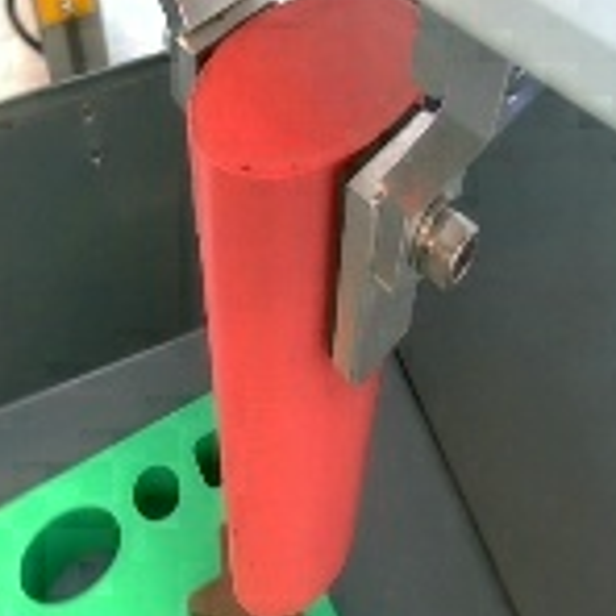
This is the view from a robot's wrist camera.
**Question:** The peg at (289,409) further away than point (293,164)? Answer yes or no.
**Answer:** yes

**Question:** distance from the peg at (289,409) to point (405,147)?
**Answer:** 5.9 cm

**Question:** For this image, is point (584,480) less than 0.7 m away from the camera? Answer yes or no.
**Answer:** yes

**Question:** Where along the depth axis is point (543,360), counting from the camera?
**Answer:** 40.4 cm

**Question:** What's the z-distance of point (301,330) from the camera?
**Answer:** 14.1 cm

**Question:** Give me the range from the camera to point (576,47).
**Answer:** 7.6 cm

